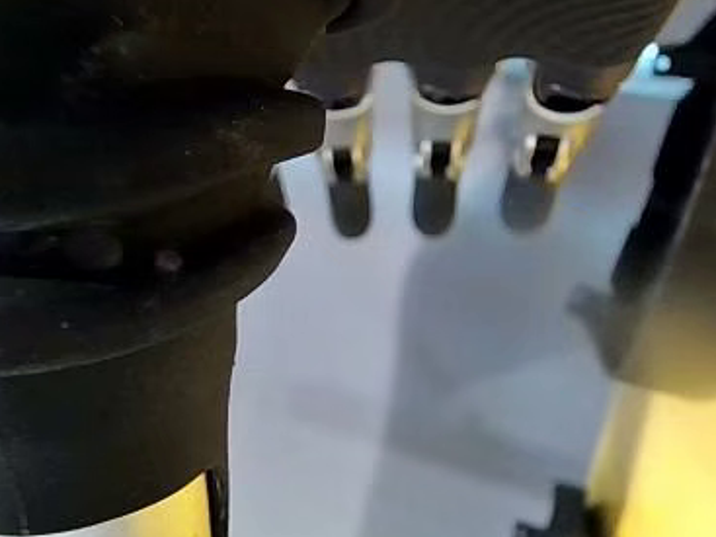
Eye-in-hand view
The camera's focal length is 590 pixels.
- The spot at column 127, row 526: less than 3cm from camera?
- Nope
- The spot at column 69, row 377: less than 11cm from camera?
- Yep
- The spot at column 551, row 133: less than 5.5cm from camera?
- Nope
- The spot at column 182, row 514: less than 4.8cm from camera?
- Nope
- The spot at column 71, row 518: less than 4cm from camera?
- Nope
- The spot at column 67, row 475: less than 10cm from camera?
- Yep
